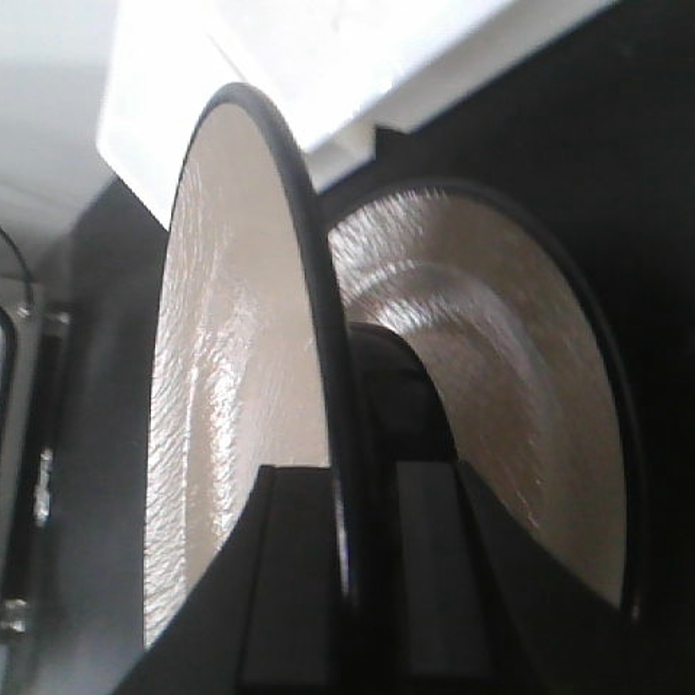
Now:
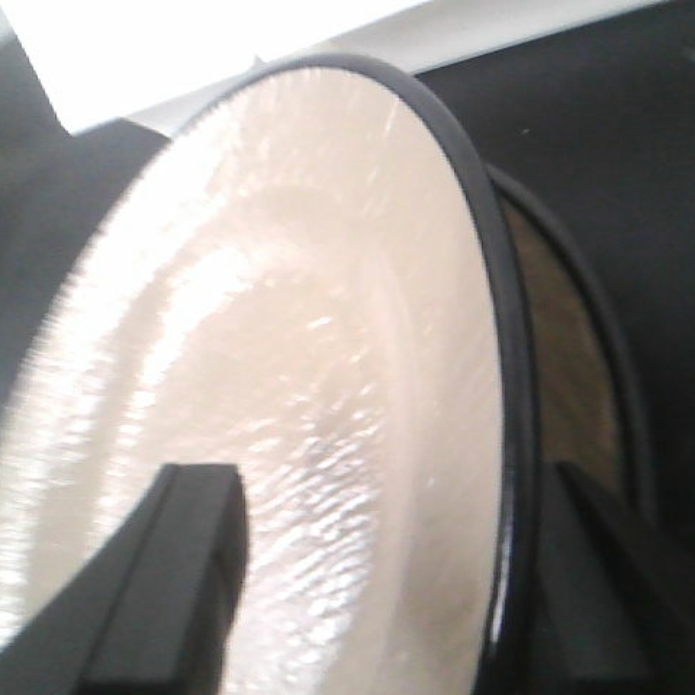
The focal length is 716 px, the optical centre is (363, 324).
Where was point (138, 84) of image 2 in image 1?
hidden
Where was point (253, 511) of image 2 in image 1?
hidden
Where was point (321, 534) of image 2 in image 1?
hidden
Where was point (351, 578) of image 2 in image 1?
hidden
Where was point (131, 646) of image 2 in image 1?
on the gripper
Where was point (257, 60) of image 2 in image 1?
[301, 149]
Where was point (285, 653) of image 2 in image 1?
hidden
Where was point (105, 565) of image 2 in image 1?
on the gripper
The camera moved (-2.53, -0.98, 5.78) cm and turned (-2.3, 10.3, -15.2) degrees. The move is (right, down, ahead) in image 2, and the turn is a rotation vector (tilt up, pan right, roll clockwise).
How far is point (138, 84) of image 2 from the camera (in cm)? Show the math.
In image 1: hidden, so can't triangulate
Depth: about 34.0 cm
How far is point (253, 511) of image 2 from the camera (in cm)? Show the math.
In image 1: hidden, so can't triangulate
Depth: about 17.8 cm
